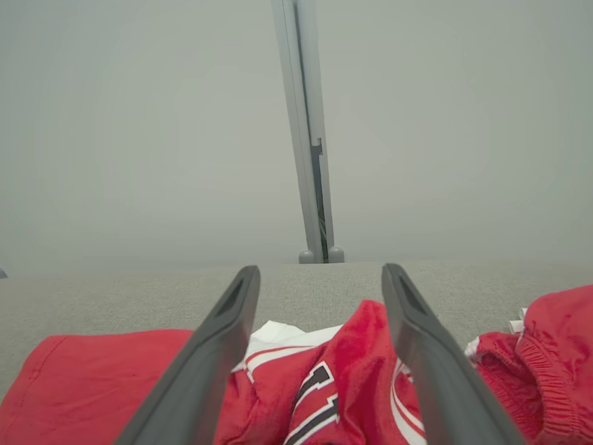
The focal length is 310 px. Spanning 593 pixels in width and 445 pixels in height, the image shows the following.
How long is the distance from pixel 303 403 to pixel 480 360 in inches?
6.31

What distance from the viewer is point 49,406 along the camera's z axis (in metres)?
0.221

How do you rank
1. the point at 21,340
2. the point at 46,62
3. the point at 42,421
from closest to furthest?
the point at 42,421, the point at 21,340, the point at 46,62

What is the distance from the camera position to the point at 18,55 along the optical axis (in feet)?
2.235

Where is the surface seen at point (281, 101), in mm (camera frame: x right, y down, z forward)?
(-31, -243, 638)

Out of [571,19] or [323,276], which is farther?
[571,19]

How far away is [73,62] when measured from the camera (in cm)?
67.2

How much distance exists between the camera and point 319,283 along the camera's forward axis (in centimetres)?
39.0

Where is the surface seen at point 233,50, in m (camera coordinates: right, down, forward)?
(-0.120, -0.330, 0.616)

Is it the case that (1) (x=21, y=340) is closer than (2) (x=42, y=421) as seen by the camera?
No

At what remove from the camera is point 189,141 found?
2.295ft

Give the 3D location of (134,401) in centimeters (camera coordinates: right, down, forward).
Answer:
(-11.6, 12.8, 21.2)

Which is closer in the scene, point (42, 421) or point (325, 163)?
point (42, 421)

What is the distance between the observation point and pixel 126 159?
740 millimetres

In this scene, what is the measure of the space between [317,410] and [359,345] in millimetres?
44

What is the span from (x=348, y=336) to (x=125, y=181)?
75.0 centimetres

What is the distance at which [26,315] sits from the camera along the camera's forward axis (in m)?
0.407

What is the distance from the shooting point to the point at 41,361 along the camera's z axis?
0.255 m

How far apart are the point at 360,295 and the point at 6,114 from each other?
905 millimetres

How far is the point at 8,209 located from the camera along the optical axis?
33.32 inches

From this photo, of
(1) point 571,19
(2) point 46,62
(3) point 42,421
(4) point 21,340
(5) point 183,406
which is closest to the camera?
(5) point 183,406

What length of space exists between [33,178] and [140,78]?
40.9 centimetres

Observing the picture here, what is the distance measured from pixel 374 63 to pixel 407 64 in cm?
6.2
